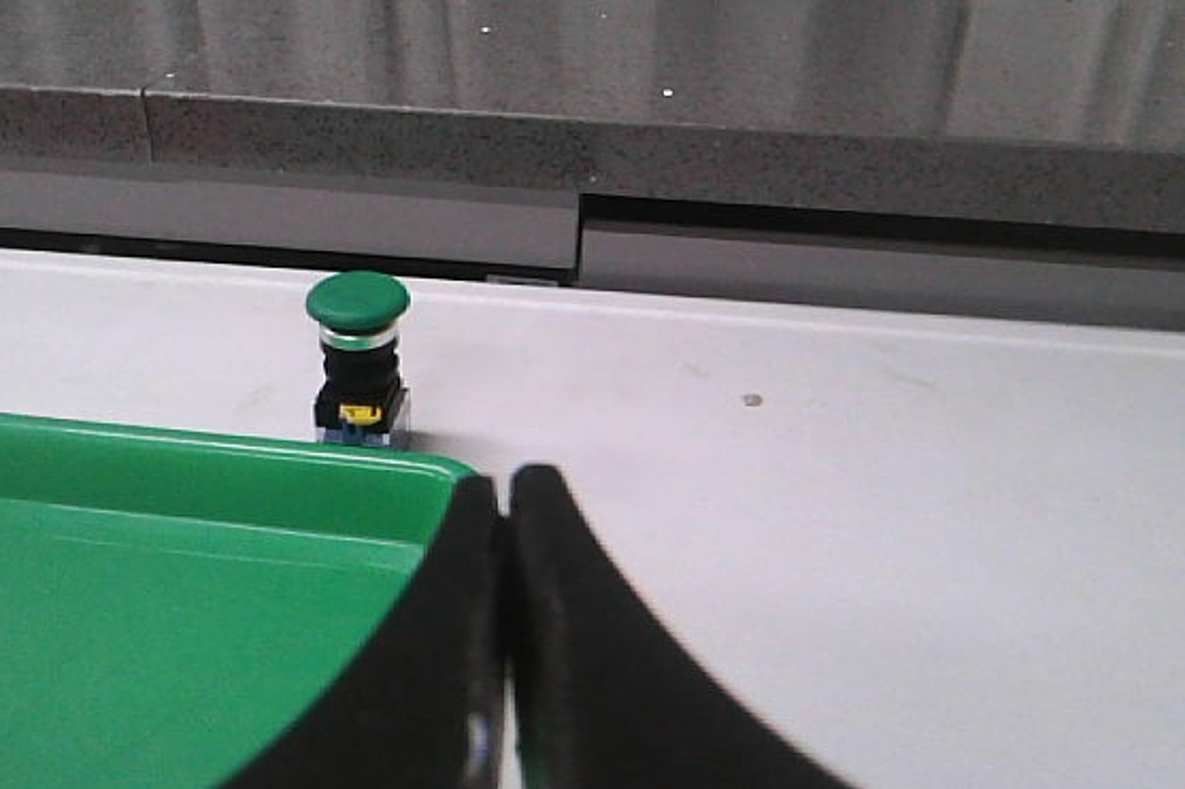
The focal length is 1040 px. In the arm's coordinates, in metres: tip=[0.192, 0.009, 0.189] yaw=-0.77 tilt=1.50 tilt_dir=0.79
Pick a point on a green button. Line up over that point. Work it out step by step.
Green button: pixel (356, 300)
Where the gripper would land: below the picture
Gap right in the picture ≈ -0.054 m
Gap up in the picture ≈ 0.253 m
Picture right, in the arm's axes = (cos(yaw), sin(yaw)) = (cos(-0.77), sin(-0.77)) = (0.718, -0.696)
Picture up, in the arm's axes = (-sin(yaw), cos(yaw)) = (0.696, 0.718)
Move = gap right × picture right + gap up × picture up = -0.054 × (0.718, -0.696) + 0.253 × (0.696, 0.718) = (0.137, 0.219) m
Target = tip + move = (0.192, 0.009) + (0.137, 0.219) = (0.329, 0.228) m
Length of the move = √(0.137² + 0.219²) = 0.258 m
Lined up already (within 0.02 m)? 0.258 ≥ 0.02, so no
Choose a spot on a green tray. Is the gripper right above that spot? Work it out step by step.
Green tray: pixel (75, 609)
Where the gripper would land: below the picture
Gap right in the picture ≈ -0.140 m
Gap up in the picture ≈ 0.178 m
Picture right, in the arm's axes = (cos(yaw), sin(yaw)) = (cos(-0.77), sin(-0.77)) = (0.718, -0.696)
Picture up, in the arm's axes = (-sin(yaw), cos(yaw)) = (0.696, 0.718)
Move = gap right × picture right + gap up × picture up = -0.140 × (0.718, -0.696) + 0.178 × (0.696, 0.718) = (0.023, 0.225) m
Target = tip + move = (0.192, 0.009) + (0.023, 0.225) = (0.215, 0.234) m
Length of the move = √(0.023² + 0.225²) = 0.226 m
Lined up (within 0.02 m)? 0.226 ≥ 0.02, so no
